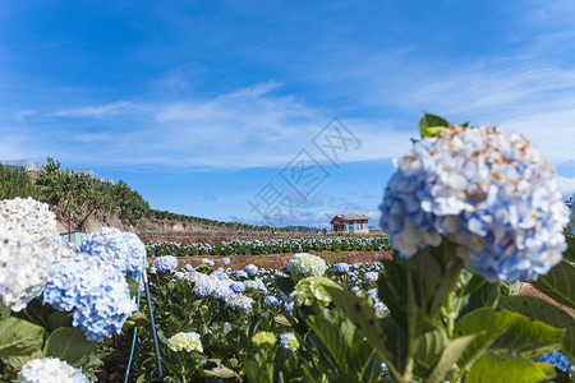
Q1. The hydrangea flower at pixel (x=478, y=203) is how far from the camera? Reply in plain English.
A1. The hydrangea flower at pixel (x=478, y=203) sits about 58.0 cm away.

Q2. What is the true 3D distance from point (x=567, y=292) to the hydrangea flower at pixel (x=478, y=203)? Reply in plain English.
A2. Straight line: 15.2 cm.

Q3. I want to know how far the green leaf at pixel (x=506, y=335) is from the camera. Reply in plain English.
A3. Around 59.6 cm.

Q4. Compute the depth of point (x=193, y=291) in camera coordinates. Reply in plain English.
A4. Roughly 83.6 cm from the viewpoint.

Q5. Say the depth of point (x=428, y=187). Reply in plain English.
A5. That's 57.9 cm.

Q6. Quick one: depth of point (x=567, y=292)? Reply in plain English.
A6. Its depth is about 62.0 cm.

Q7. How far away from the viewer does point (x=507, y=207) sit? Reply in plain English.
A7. It's roughly 57.9 cm from the lens.

